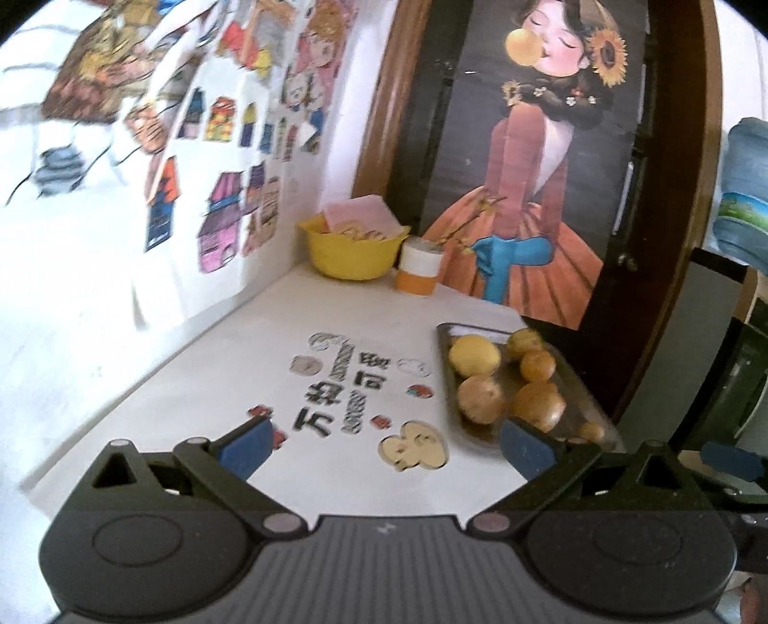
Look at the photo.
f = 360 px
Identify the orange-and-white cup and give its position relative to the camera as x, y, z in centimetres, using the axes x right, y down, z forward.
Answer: (6.4, -14.1, 66.4)
